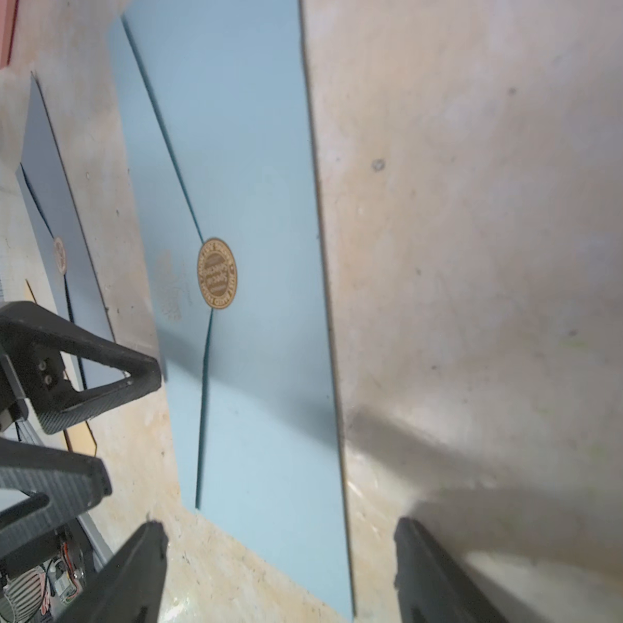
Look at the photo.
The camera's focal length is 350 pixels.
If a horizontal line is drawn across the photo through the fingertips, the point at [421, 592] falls below it.
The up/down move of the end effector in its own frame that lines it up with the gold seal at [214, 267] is 4.9cm up.
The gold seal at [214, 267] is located 8.6cm from the end effector's fingertips.
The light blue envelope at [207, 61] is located 13.7cm from the end effector's fingertips.
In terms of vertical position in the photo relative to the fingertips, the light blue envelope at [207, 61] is further up.
